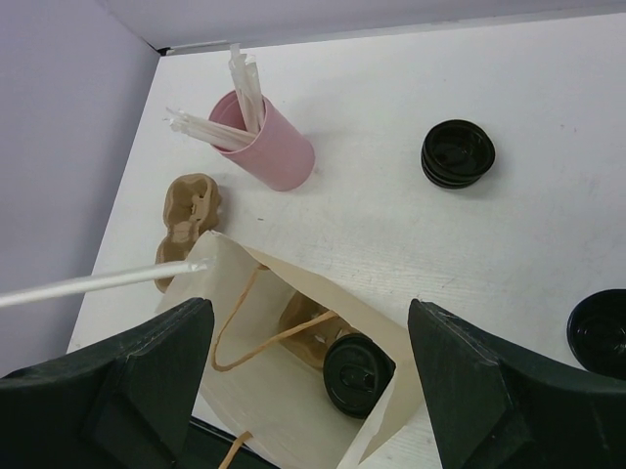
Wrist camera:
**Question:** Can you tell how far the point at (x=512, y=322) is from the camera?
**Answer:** 47.7 centimeters

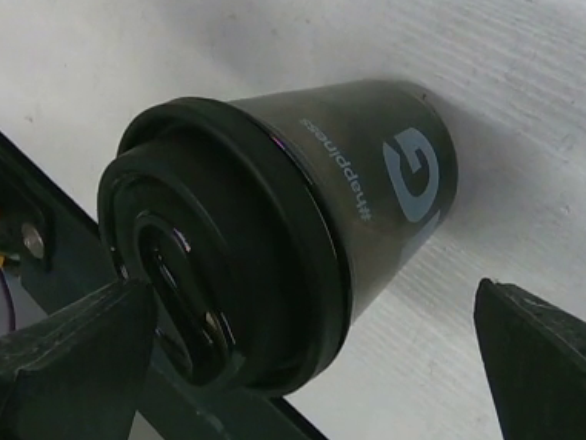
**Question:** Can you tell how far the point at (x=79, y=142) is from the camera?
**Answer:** 40.2 centimeters

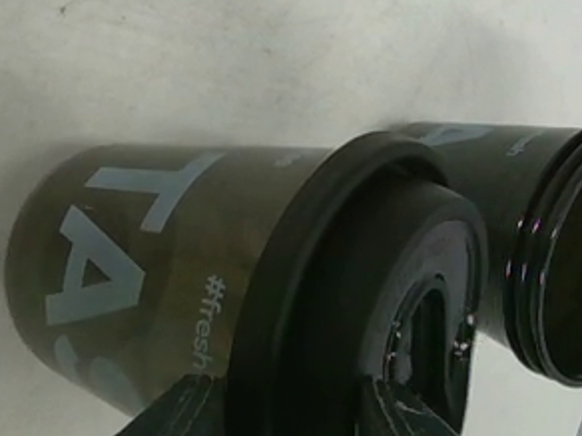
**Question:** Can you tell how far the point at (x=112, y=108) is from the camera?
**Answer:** 24.9 centimeters

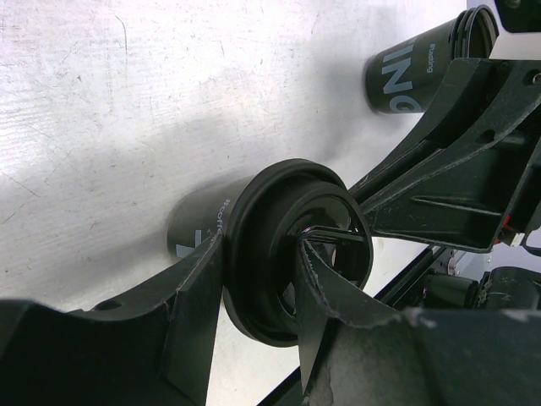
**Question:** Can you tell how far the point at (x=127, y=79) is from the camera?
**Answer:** 19.5 centimeters

